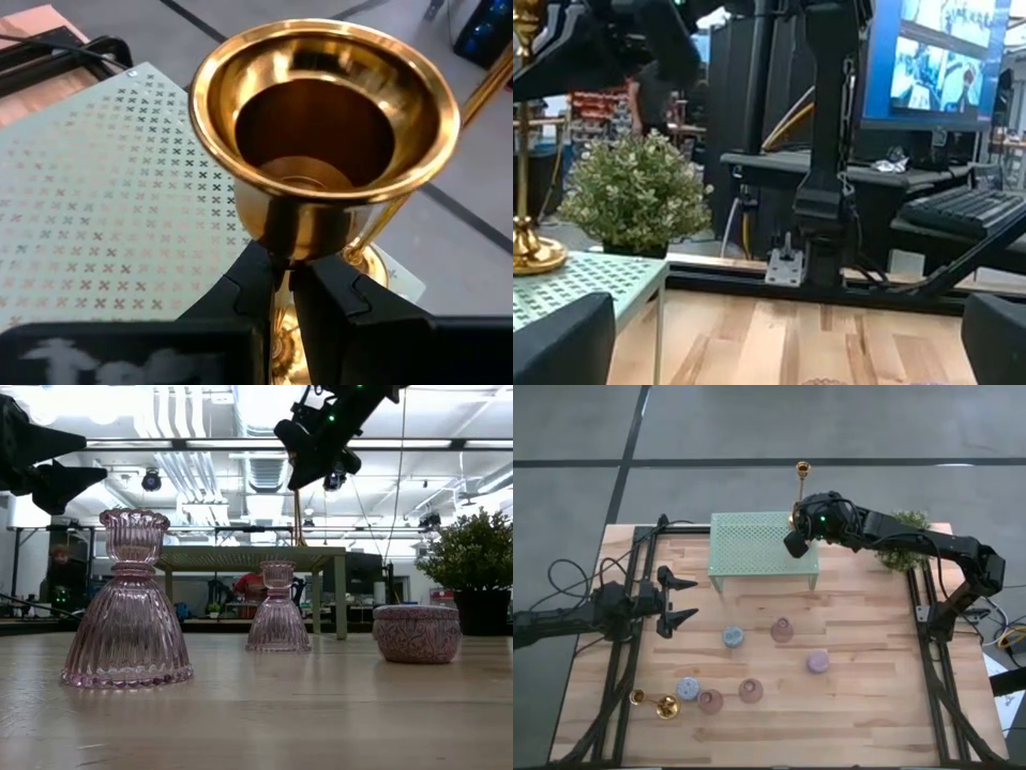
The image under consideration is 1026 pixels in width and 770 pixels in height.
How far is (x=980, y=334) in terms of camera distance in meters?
0.102

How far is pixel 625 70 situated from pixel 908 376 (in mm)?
389

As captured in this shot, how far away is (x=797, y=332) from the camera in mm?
600

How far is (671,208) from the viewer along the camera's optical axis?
29.46 inches

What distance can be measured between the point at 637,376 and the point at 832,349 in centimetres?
21.0

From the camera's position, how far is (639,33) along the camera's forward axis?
1.150 ft

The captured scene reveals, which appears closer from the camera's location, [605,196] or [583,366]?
[583,366]

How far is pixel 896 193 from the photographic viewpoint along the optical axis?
1.242 meters

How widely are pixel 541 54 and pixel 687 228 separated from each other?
0.445 metres

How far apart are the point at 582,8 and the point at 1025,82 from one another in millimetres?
4794

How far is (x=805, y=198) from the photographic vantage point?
711 mm

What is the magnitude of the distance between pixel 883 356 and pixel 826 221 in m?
0.203

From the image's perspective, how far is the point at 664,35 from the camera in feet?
1.132

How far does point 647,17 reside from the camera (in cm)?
33.9

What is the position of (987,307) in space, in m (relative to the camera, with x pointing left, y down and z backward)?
(-0.040, 0.021, -0.101)

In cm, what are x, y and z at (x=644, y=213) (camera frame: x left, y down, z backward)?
(17.2, 2.9, -73.1)

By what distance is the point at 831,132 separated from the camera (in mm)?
683

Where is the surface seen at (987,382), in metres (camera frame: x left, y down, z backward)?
(-0.039, 0.035, -0.099)

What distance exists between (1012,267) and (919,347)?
432 mm
